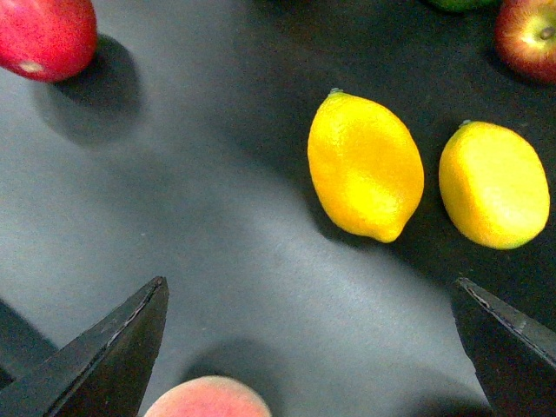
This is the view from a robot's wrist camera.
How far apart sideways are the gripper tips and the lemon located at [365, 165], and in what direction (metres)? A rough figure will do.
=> right 0.04 metres
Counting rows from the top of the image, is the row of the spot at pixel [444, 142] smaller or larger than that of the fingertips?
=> smaller
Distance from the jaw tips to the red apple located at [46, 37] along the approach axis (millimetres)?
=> about 163 millimetres
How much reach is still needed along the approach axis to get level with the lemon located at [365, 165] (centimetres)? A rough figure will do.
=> about 10 centimetres
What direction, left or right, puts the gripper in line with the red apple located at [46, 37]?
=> left
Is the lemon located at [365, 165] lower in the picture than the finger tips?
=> no
